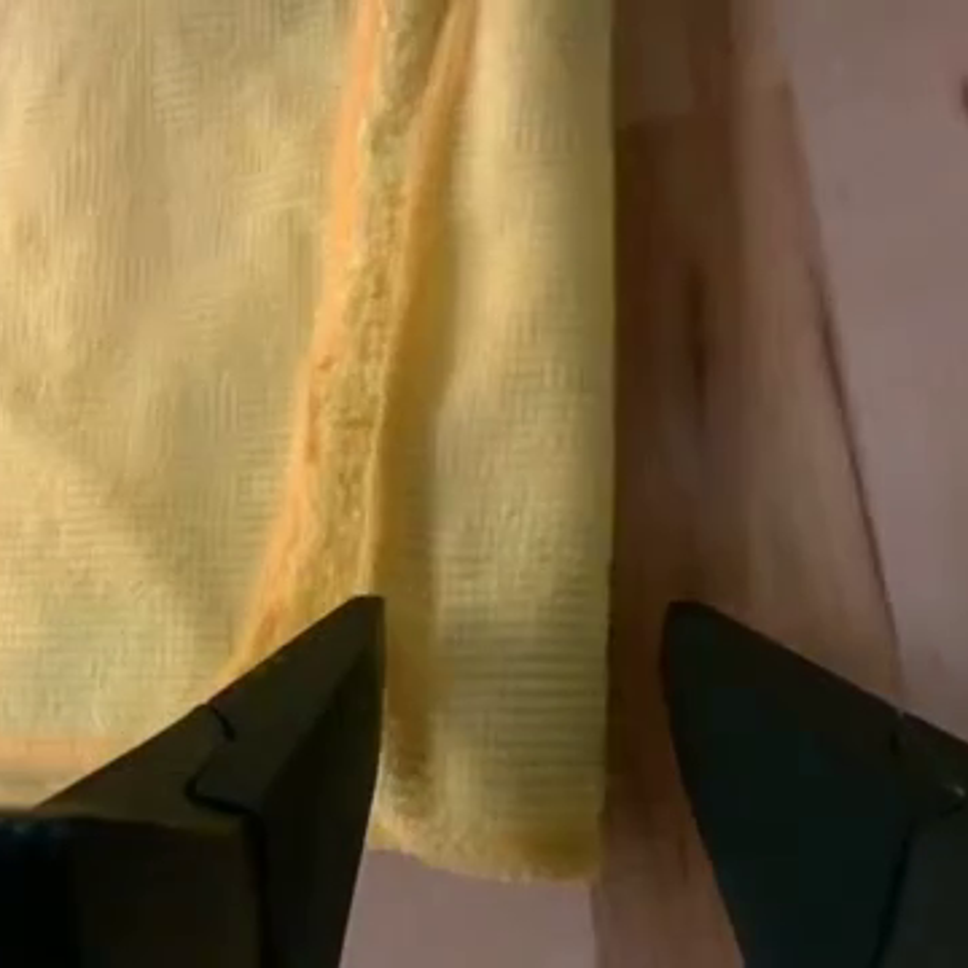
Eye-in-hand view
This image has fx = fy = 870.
fingertip centering move for the yellow towel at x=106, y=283 = left 6.9 centimeters, then up 3.9 centimeters
forward fingertip travel left to the yellow towel = 4.9 centimeters
